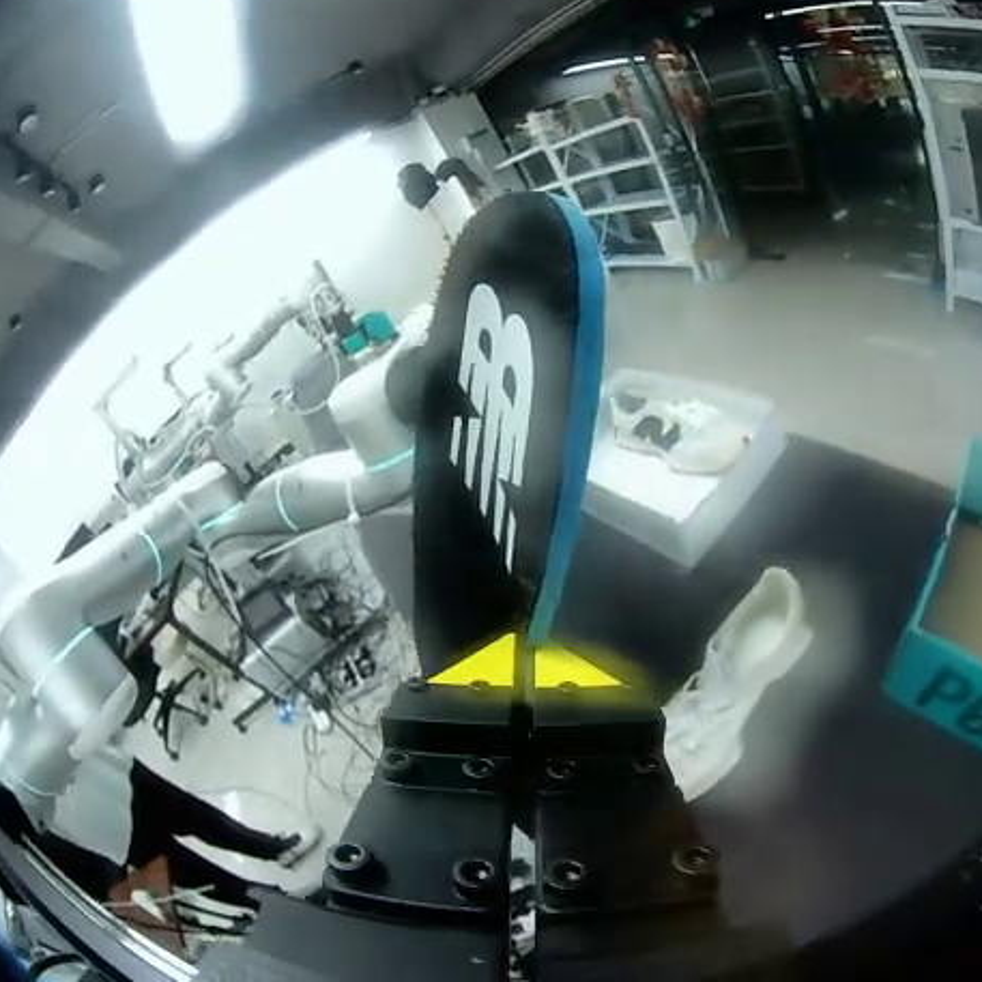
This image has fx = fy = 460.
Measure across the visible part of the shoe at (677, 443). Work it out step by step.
True span ≈ 11.6 cm
Edges: (674, 469), (682, 403)
Span in pixels = √((682 − 674)² + (469 − 403)²) = 66 px
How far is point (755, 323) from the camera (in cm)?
252.6
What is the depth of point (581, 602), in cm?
66.5
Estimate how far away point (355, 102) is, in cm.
336.4
